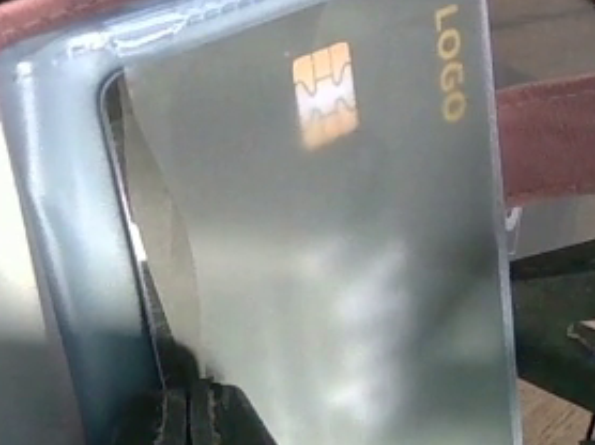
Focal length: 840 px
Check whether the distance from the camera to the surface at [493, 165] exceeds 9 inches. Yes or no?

No

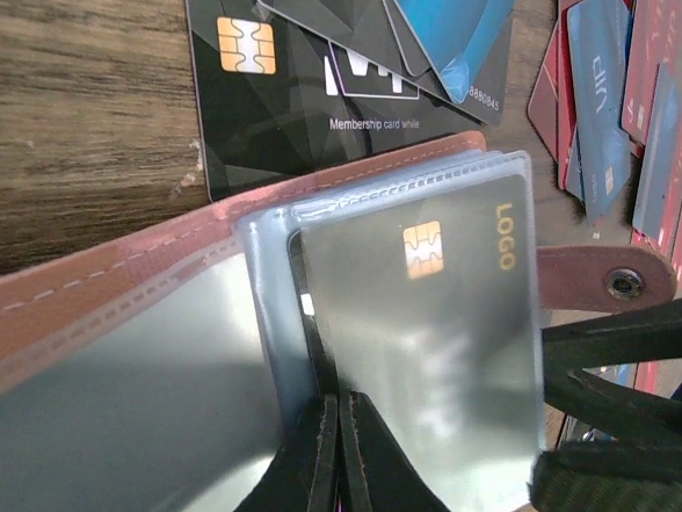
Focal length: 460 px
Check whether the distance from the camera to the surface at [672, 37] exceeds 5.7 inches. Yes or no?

Yes

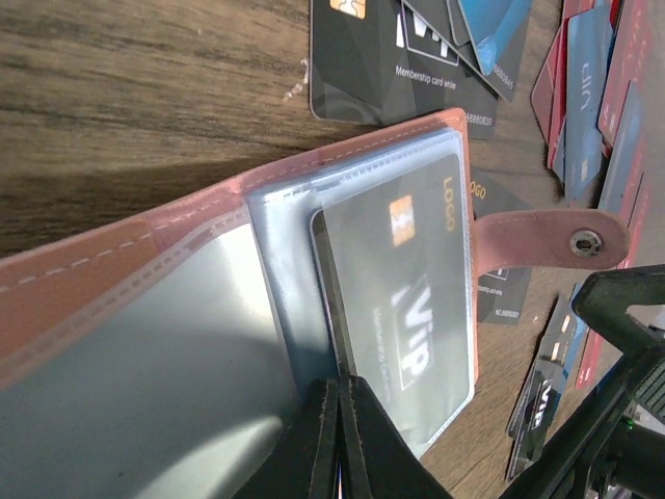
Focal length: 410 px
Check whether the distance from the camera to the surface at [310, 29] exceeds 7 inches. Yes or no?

No

